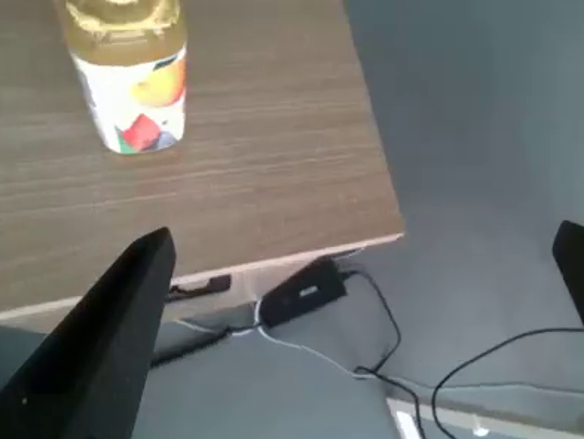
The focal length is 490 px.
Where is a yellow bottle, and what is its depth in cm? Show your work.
Pixel: (128, 75)
Edges: (79, 77), (186, 77)
Apparent span = 186 − 79 = 107 px
Actual span ≈ 5.4 cm
Depth = focal length × actual span / apparent span = 490 × 5.4 / 107 = 24.7 cm
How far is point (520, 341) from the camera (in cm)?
133.1
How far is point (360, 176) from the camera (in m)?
0.419
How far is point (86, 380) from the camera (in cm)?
7.6
